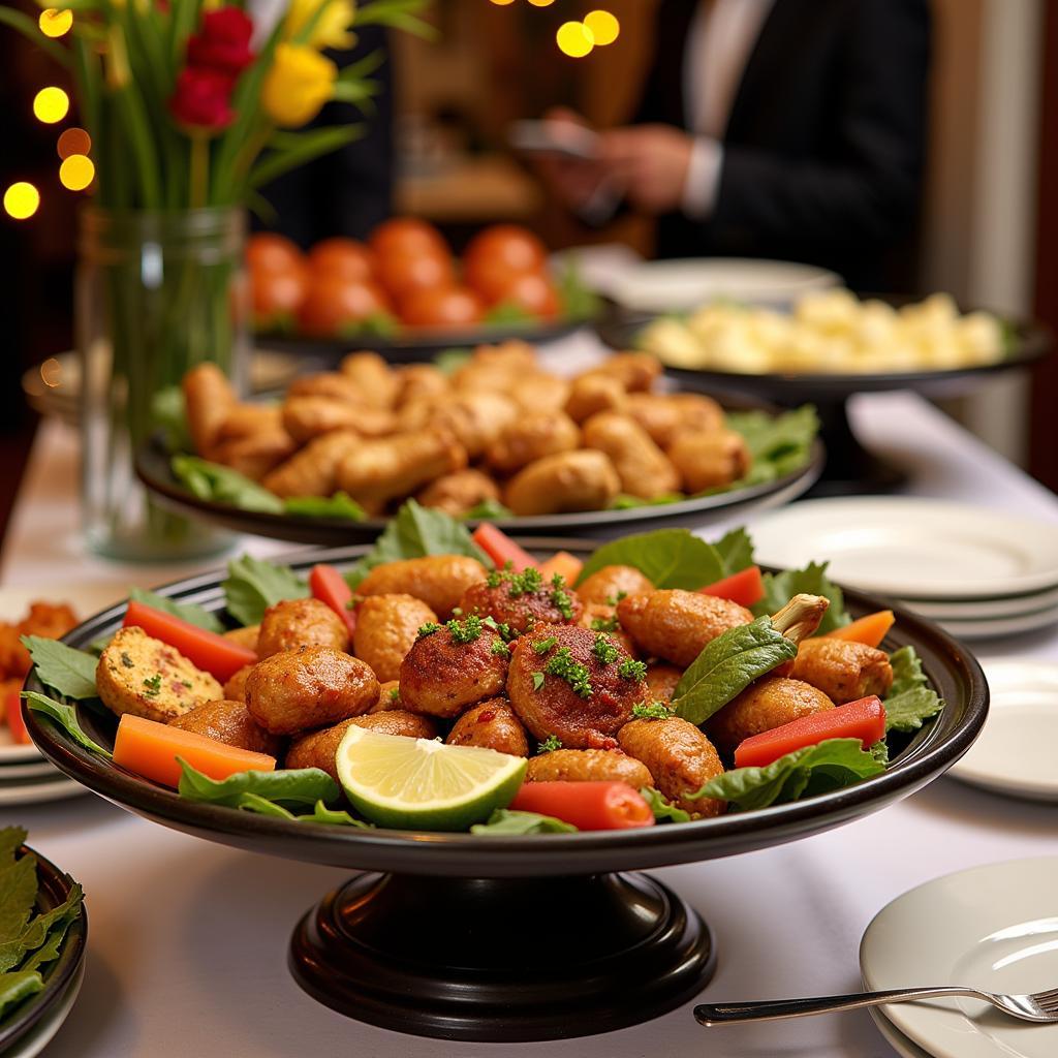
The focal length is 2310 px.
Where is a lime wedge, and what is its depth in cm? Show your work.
Location: (424, 780)
Endpoints: (339, 772), (517, 790)
Size in pixels = sqrt((517 - 339)^2 + (790 - 772)^2) = 179 px
Actual size: about 6.4 cm
Depth = focal length * actual size / size in pixels = 2310 * 6.4 / 179 = 82.6 cm
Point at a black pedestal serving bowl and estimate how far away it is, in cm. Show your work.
Location: (516, 888)
Endpoints: (63, 769), (967, 747)
Size in pixels = sqrt((967 - 63)^2 + (769 - 747)^2) = 904 px
Actual size: about 34.3 cm
Depth = focal length * actual size / size in pixels = 2310 * 34.3 / 904 = 87.6 cm
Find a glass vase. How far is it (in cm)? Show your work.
Location: (148, 356)
Endpoints: (126, 557), (167, 214)
Size in pixels = sqrt((167 - 126)^2 + (557 - 214)^2) = 345 px
Actual size: about 21.7 cm
Depth = focal length * actual size / size in pixels = 2310 * 21.7 / 345 = 145.3 cm
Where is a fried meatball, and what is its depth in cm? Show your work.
Location: (334, 737)
Endpoints: (283, 760), (427, 717)
Size in pixels = sqrt((427 - 283)^2 + (760 - 717)^2) = 150 px
Actual size: about 5.7 cm
Depth = focal length * actual size / size in pixels = 2310 * 5.7 / 150 = 87.8 cm
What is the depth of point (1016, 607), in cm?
120.6
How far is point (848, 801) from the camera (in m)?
0.806
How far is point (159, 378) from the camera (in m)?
1.456
